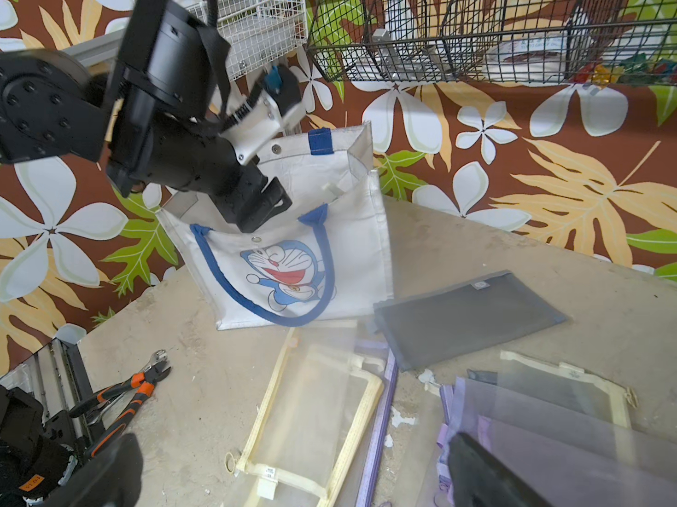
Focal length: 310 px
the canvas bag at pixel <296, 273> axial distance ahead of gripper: 14.1 inches
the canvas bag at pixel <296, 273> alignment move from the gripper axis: right: 0.1 inches; down: 4.7 inches
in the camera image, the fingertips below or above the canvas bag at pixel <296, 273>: below
